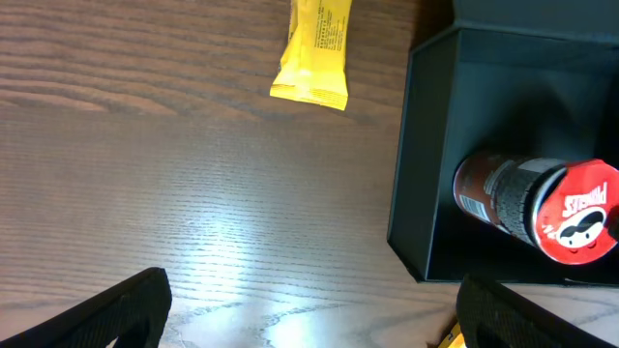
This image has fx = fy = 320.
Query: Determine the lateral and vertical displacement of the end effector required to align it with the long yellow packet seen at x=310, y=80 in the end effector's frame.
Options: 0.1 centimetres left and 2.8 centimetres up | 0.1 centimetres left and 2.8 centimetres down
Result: 0.1 centimetres left and 2.8 centimetres up
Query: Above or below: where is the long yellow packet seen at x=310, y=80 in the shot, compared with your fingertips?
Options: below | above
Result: above
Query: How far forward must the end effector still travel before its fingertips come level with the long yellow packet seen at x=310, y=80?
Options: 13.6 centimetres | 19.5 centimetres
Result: 19.5 centimetres
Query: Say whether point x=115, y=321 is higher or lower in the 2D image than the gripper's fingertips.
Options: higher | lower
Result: lower
